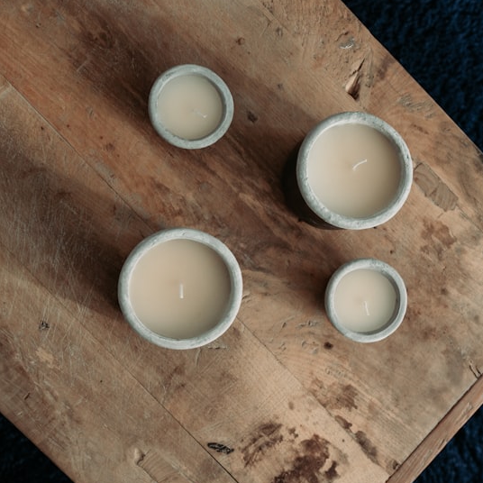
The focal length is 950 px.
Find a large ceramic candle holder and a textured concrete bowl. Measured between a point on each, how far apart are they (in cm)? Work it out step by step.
Large ceramic candle holder: at (349, 173), depth ≈ 91.9 cm
Textured concrete bowl: at (201, 335), depth ≈ 88.6 cm
Gap in the image plane ≈ 20.9 cm
Depth gap = 91.9 - 88.6 = 3.3 cm
Total distance = √(gap in the image plane² + depth gap²) = √(20.9² + 3.3²) = 21.2 cm
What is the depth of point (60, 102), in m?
0.944
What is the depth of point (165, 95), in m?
0.928
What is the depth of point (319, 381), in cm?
99.0
